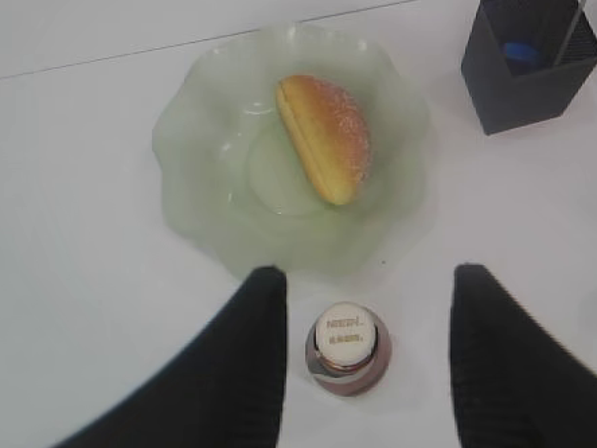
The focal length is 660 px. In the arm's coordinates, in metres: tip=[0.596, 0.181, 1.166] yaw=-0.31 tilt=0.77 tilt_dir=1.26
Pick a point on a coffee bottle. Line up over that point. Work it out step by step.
Coffee bottle: at (347, 347)
Spot straight below the gripper: (358, 391)
Error right in the image ≈ -0.007 m
Error up in the image ≈ 0.018 m
Image right, in the arm's axes = (cos(yaw), sin(yaw)) = (cos(-0.31), sin(-0.31)) = (0.952, -0.305)
Image up, in the arm's axes = (-sin(yaw), cos(yaw)) = (0.305, 0.952)
Move = error right * image right + error up * image up = -0.007 * (0.952, -0.305) + 0.018 * (0.305, 0.952) = (-0.001, 0.019) m
Goal = tip + move = (0.596, 0.181) + (-0.001, 0.019) = (0.595, 0.200) m
Length of the move = sqrt((-0.001)^2 + 0.019^2) = 0.019 m
Already lined up (within 0.02 m)? 0.019 < 0.02, so yes
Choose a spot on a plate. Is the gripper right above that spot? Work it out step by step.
Plate: at (195, 162)
Spot straight below the gripper: (358, 391)
Error right in the image ≈ -0.132 m
Error up in the image ≈ 0.171 m
Image right, in the arm's axes = (cos(yaw), sin(yaw)) = (cos(-0.31), sin(-0.31)) = (0.952, -0.305)
Image up, in the arm's axes = (-sin(yaw), cos(yaw)) = (0.305, 0.952)
Move = error right * image right + error up * image up = -0.132 * (0.952, -0.305) + 0.171 * (0.305, 0.952) = (-0.074, 0.203) m
Goal = tip + move = (0.596, 0.181) + (-0.074, 0.203) = (0.522, 0.384) m
Length of the move = sqrt((-0.074)^2 + 0.203^2) = 0.216 m
Lined up (within 0.02 m)? 0.216 >= 0.02, so no
